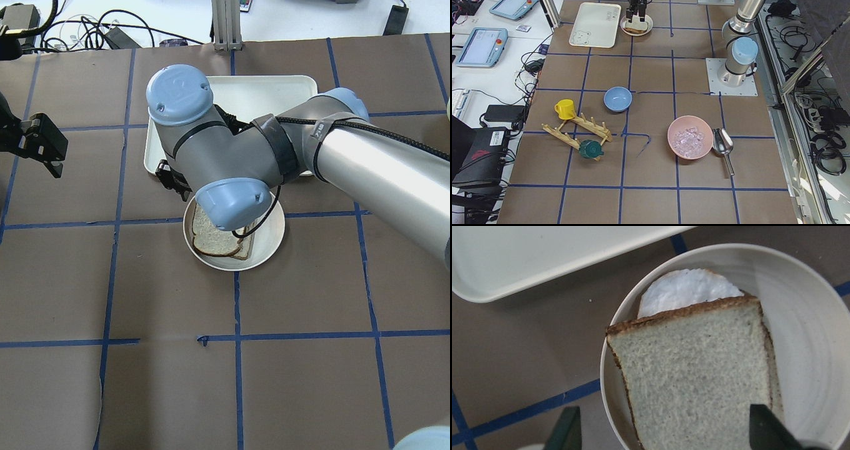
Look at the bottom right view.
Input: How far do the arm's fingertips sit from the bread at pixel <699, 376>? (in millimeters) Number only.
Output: 67
